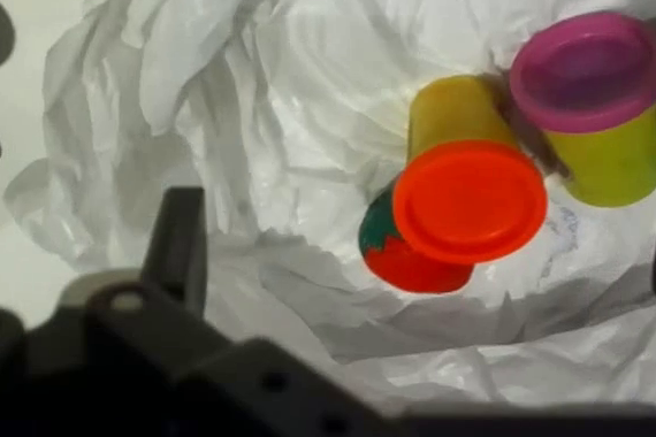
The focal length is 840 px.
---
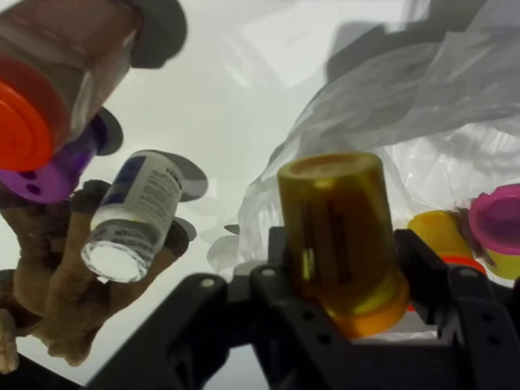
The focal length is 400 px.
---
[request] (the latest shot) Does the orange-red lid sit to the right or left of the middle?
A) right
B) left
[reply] B
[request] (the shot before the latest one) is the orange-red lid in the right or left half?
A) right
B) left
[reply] A
